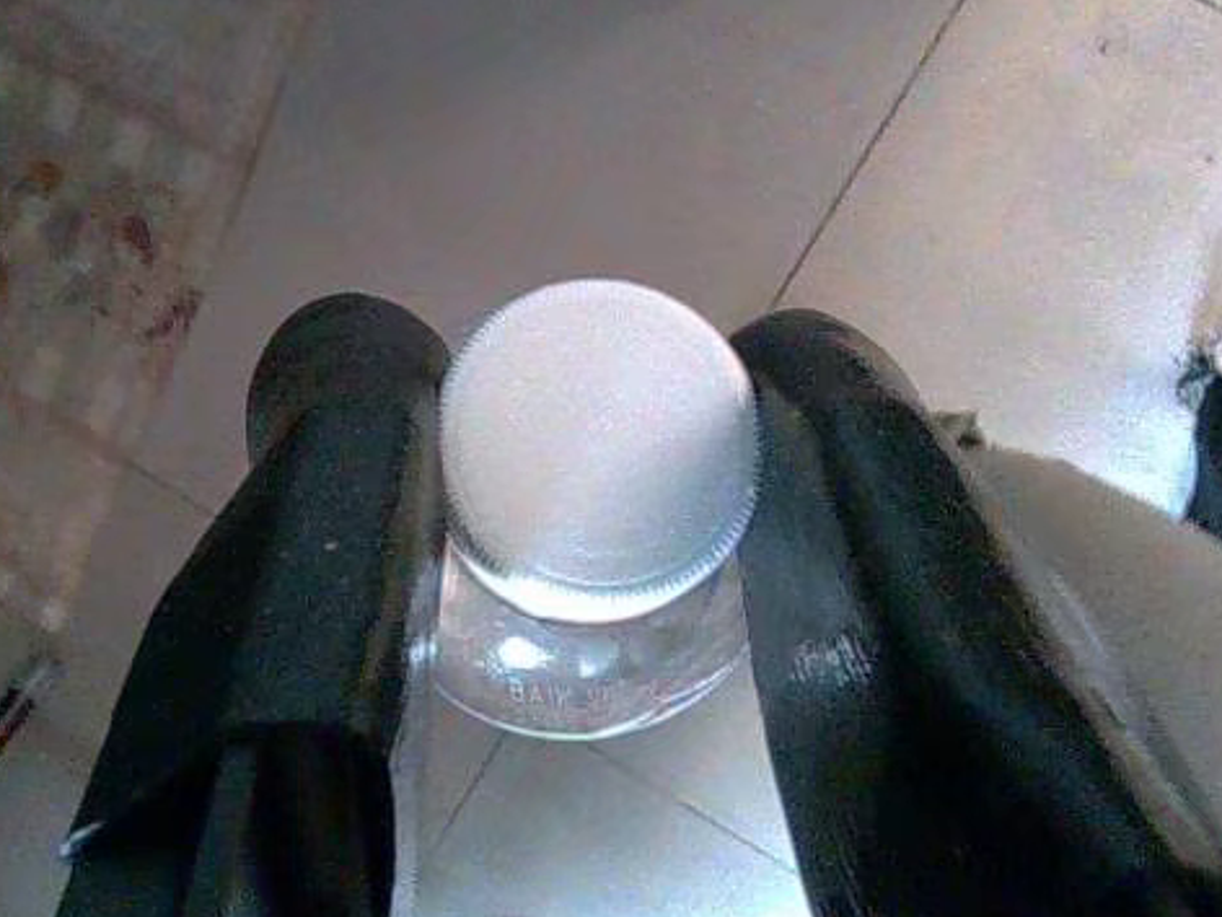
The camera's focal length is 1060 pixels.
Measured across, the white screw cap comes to 27 mm.
